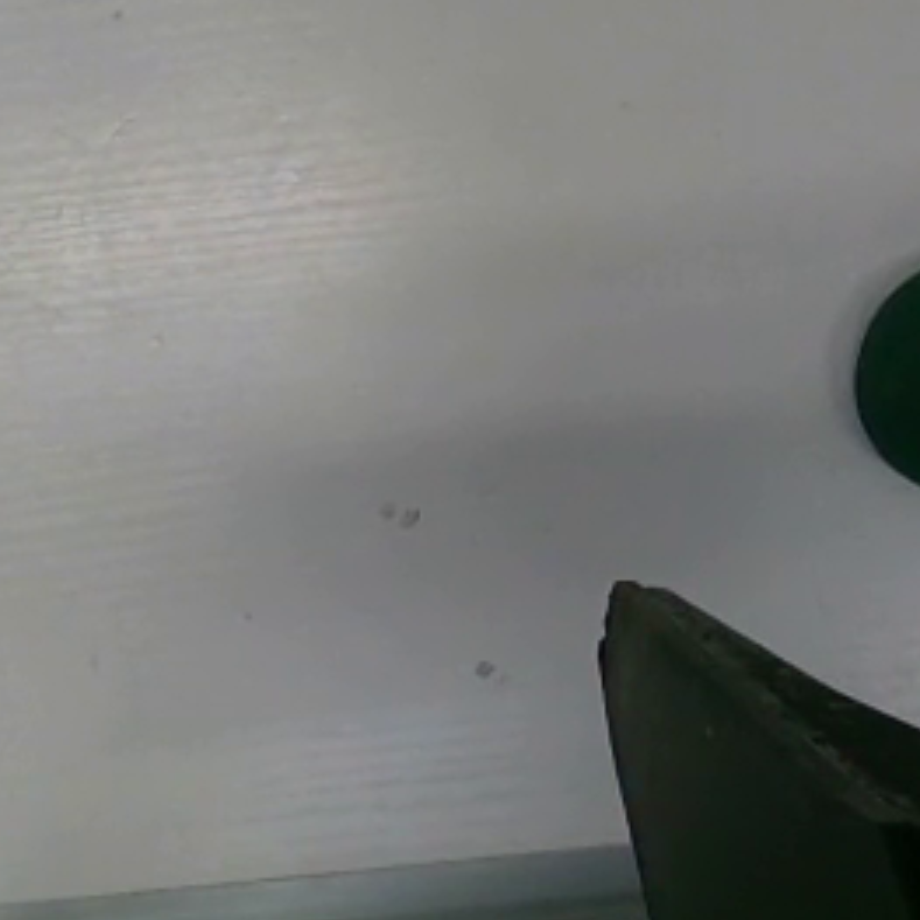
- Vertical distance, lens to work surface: 306 millimeters.
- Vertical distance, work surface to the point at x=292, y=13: 0 millimeters.
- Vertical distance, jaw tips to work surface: 161 millimeters.
